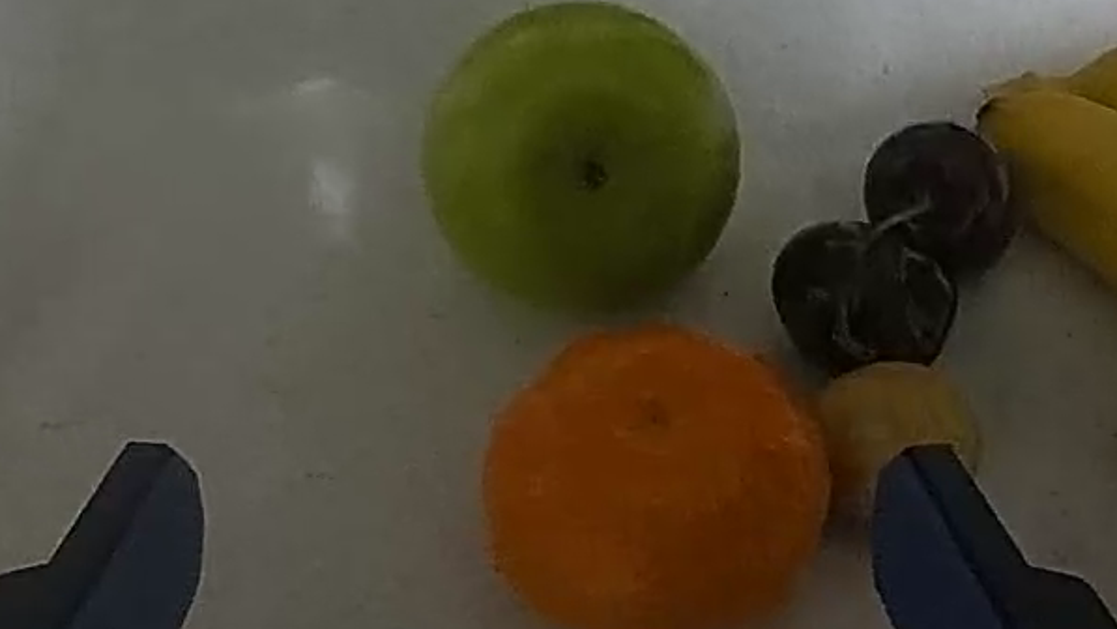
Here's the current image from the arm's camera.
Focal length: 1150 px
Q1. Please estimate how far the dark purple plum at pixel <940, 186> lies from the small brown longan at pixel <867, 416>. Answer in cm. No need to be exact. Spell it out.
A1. five centimetres

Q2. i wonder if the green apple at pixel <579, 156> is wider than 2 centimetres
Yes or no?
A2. yes

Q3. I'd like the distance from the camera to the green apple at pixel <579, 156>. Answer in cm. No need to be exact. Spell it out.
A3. seventeen centimetres

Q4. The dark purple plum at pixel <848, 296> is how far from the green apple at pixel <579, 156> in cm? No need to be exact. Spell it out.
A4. five centimetres

